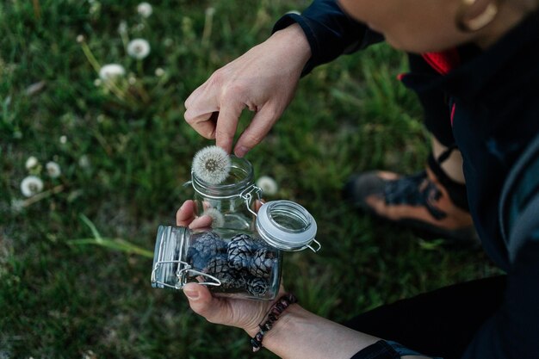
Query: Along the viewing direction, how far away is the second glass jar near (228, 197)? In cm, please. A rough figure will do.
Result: 75 cm
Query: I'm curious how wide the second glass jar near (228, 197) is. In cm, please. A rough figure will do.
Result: 6 cm
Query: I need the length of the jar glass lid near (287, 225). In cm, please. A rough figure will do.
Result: 6 cm
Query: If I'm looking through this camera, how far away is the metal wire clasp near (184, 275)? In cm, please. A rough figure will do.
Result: 72 cm
